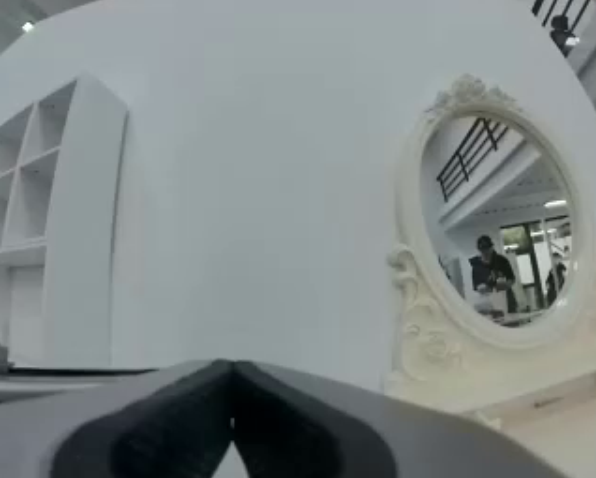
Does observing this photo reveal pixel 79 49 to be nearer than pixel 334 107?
No

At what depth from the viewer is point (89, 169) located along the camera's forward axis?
741 mm

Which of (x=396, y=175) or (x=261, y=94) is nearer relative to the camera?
(x=396, y=175)

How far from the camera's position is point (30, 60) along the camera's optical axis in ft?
4.380

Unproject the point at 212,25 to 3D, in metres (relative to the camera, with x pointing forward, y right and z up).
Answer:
(1.003, -0.333, 0.936)

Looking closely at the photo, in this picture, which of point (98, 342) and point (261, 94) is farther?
point (261, 94)

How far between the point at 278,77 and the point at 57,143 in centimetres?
91.6

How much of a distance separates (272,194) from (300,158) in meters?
0.134

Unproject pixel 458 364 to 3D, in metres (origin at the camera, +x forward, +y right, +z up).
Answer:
(0.606, 0.374, -0.284)

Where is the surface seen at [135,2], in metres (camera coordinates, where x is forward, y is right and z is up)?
(1.188, -0.904, 1.434)

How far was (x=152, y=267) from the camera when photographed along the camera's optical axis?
802 millimetres

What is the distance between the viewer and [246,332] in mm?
725

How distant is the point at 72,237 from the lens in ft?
2.158

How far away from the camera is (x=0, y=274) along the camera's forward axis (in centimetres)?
82.2

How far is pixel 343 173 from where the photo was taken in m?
0.778

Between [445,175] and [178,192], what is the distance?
2.614ft

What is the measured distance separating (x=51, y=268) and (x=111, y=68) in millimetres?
1096

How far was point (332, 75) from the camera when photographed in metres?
0.850

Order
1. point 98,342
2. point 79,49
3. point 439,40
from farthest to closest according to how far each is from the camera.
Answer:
point 79,49
point 439,40
point 98,342

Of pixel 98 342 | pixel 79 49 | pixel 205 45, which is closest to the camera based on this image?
pixel 98 342

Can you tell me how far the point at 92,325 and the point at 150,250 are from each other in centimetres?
30.2

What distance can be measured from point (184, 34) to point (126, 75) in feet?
1.097

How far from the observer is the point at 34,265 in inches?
32.51
